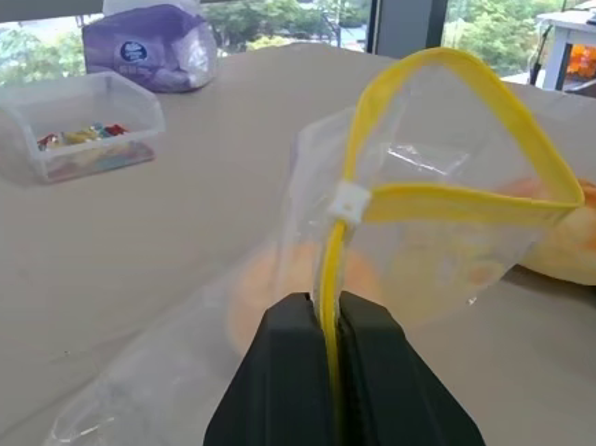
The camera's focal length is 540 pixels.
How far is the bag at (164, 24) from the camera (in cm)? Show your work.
True size ≈ 11.7 cm
Edges: (85, 24), (208, 24)
Apparent size = 208 − 85 = 123 px
Distance from the camera = focal length × true size / apparent size = 540 × 11.7 / 123 = 51.4 cm
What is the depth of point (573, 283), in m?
0.248
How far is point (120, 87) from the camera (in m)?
0.431
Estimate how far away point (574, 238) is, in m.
0.244
